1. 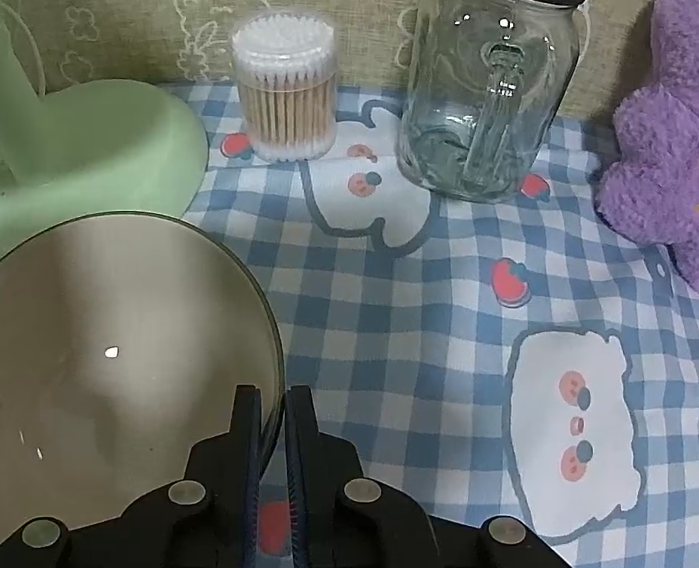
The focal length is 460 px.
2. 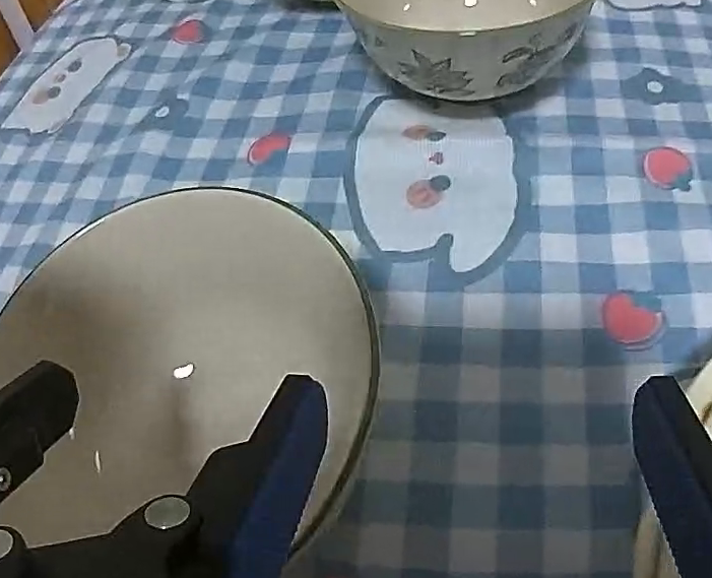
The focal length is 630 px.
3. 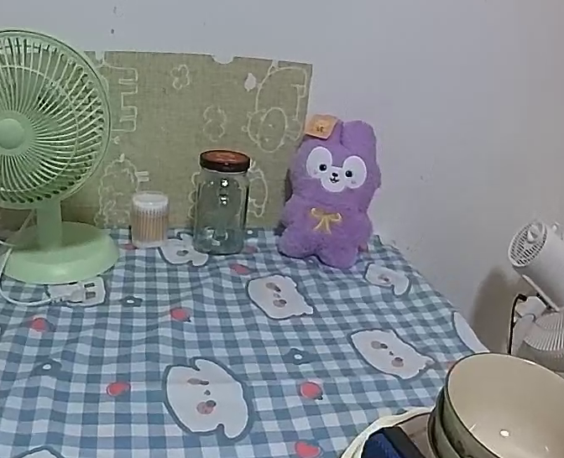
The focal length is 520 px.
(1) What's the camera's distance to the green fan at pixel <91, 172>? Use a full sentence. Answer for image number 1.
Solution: The depth of the green fan at pixel <91, 172> is 22.2 cm.
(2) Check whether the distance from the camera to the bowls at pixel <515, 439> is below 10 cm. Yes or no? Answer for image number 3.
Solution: No
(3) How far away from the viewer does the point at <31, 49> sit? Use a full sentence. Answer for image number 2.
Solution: The camera sees the point at <31, 49> at a depth of 41.9 cm.
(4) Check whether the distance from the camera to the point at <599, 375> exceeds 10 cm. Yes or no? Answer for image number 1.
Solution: Yes
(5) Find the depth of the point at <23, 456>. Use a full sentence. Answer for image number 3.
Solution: The point at <23, 456> sits 34.5 cm from the camera.
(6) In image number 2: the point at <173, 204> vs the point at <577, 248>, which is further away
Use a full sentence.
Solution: Of the point at <173, 204> and the point at <577, 248>, the more distant from the viewpoint is the point at <577, 248>.
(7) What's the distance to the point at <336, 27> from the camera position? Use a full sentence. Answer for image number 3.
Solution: The range from the camera to the point at <336, 27> is 76.8 cm.
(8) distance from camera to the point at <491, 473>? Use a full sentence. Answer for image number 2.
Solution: The camera sees the point at <491, 473> at a depth of 19.6 cm.
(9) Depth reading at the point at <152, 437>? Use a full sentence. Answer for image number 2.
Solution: From where the picture was taken, the point at <152, 437> is about 19.0 cm away.
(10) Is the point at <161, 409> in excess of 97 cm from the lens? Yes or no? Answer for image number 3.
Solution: No
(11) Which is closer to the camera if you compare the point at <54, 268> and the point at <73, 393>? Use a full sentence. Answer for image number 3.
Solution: The nearer to the camera, of the point at <54, 268> and the point at <73, 393>, is the point at <73, 393>.
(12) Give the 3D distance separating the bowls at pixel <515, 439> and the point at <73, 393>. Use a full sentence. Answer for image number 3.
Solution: The vector from the bowls at pixel <515, 439> to the point at <73, 393> has a length of 38.0 cm.
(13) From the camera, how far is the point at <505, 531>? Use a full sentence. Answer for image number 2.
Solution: From where the picture was taken, the point at <505, 531> is about 18.4 cm away.
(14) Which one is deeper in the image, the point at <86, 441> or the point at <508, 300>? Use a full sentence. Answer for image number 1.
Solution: Comparing the point at <86, 441> and the point at <508, 300>, the more distant object is the point at <508, 300>.
